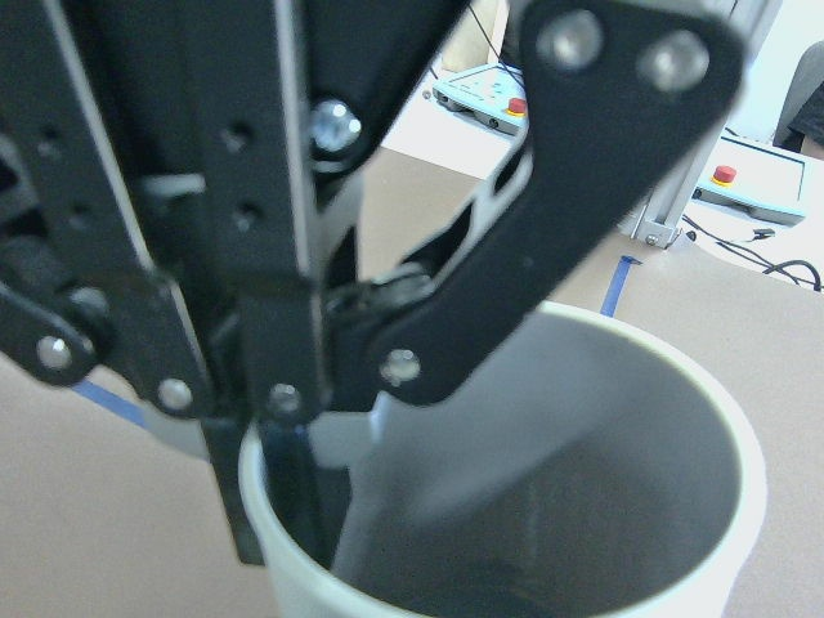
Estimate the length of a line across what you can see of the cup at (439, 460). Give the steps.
True size ≈ 8.7 cm
Edge pixels: (241, 460), (762, 460)
Apparent size = 762 − 241 = 521 px
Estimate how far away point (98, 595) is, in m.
0.260
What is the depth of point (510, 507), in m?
0.149
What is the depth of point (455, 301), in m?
0.082
